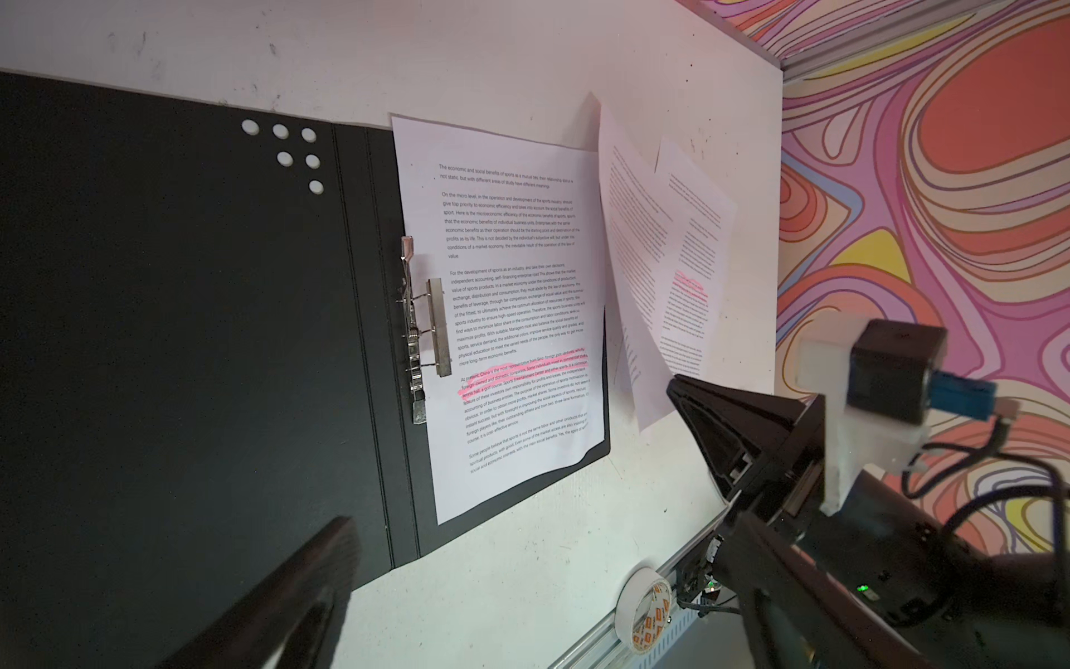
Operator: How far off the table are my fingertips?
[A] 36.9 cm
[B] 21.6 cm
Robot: [B] 21.6 cm
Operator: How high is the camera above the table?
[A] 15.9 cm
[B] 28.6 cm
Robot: [B] 28.6 cm
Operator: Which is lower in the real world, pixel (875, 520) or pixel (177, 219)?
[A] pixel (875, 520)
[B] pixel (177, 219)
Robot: [B] pixel (177, 219)
